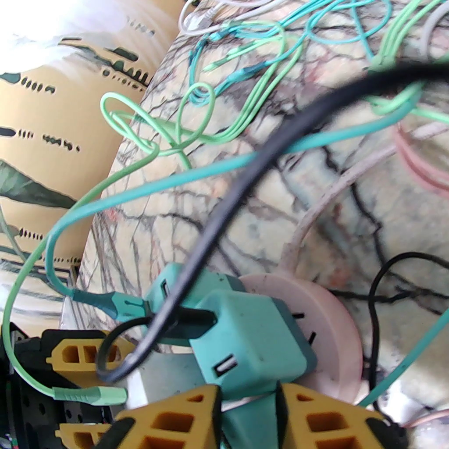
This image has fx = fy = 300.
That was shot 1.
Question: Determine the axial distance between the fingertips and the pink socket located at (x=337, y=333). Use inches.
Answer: 1.0

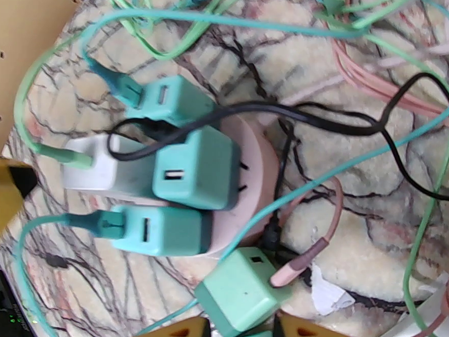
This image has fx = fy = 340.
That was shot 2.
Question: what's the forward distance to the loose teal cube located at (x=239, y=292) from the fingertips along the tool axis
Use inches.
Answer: 2.2

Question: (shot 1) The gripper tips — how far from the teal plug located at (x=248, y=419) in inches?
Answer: 0.8

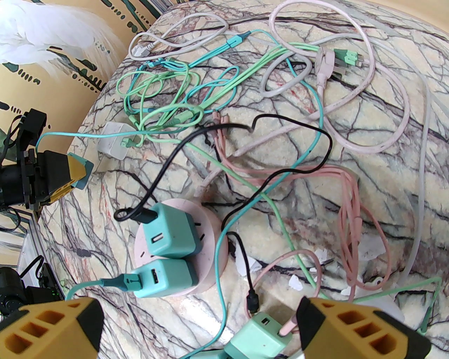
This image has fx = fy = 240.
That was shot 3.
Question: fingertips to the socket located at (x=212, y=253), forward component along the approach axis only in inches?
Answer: 3.8

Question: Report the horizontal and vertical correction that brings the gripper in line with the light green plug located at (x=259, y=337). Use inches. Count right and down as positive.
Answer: +1.7, +3.7

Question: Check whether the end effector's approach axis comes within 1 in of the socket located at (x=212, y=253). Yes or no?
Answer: No

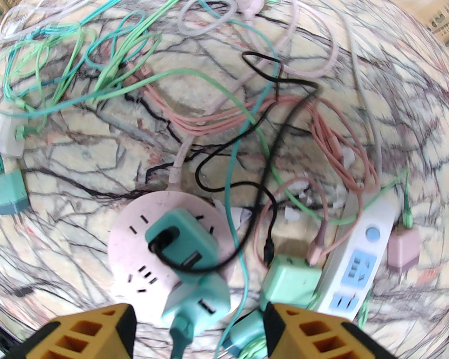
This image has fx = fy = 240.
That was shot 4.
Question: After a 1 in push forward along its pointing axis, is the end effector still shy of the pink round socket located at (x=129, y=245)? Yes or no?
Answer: Yes

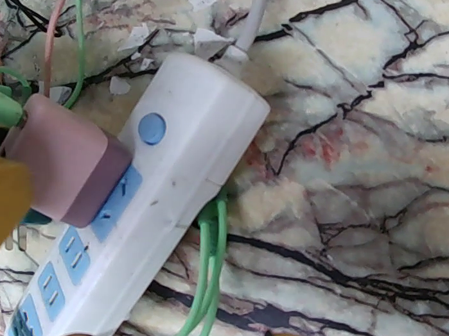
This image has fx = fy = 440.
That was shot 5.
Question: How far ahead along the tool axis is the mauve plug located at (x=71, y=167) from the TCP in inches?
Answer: 3.0

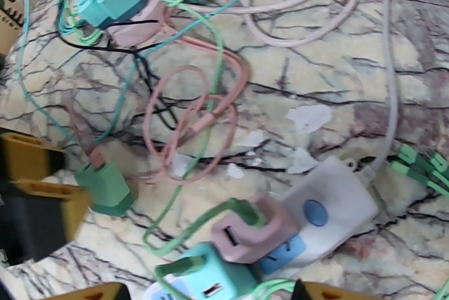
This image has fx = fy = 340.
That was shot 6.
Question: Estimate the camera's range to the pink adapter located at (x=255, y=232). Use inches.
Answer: 6.7

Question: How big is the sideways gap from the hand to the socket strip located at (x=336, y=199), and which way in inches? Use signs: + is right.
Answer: +3.0

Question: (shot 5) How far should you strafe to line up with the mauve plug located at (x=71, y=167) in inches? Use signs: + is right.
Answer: -1.8

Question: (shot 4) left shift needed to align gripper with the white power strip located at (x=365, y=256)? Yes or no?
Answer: No

